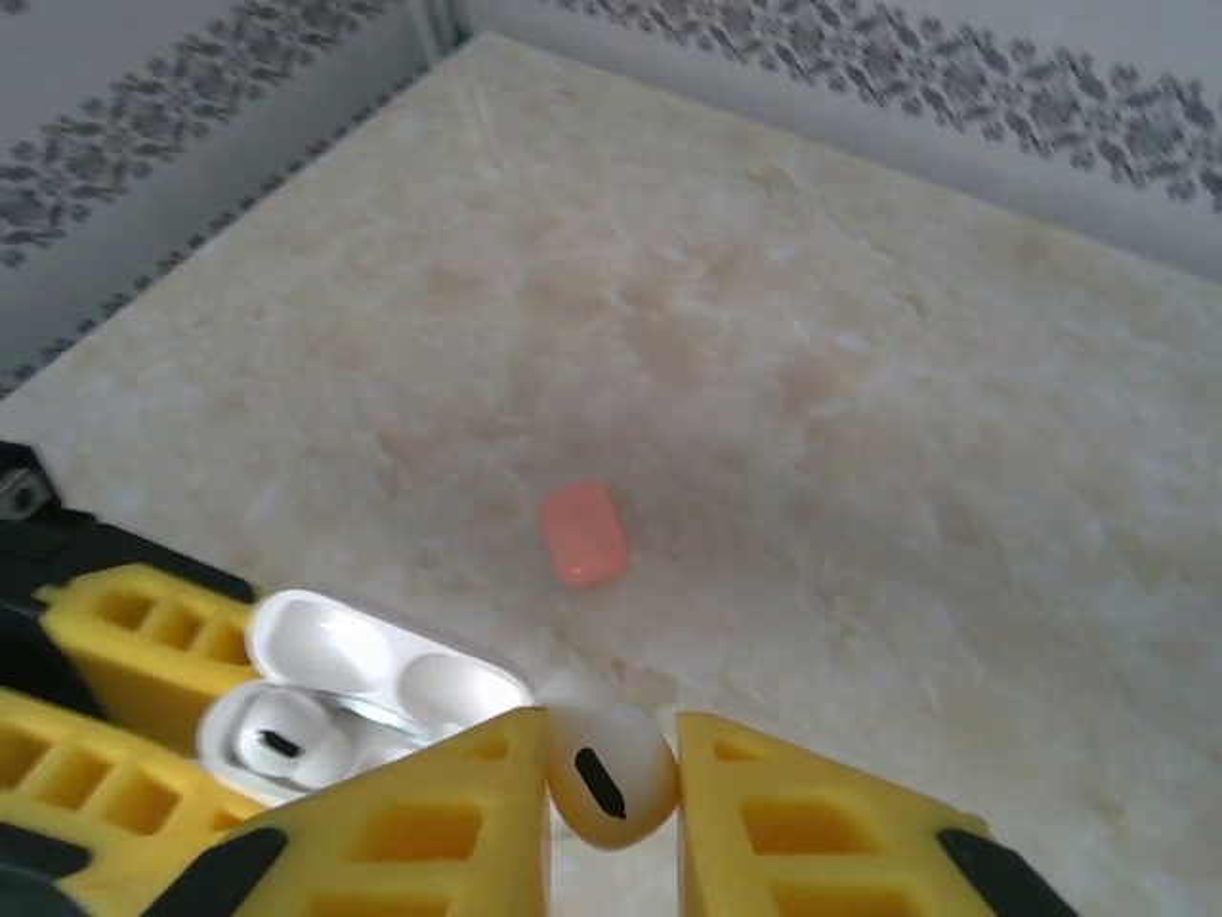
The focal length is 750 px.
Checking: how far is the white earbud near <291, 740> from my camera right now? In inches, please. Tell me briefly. Maybe 5.4 in.
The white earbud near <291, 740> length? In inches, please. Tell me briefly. Estimated 0.9 in.
